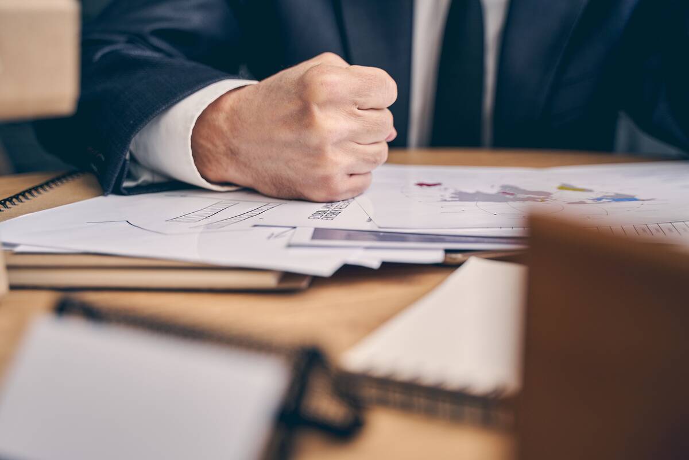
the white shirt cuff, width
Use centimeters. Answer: That'd be about 8.3 cm.
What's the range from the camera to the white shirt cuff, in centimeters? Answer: 36.8 cm or so.
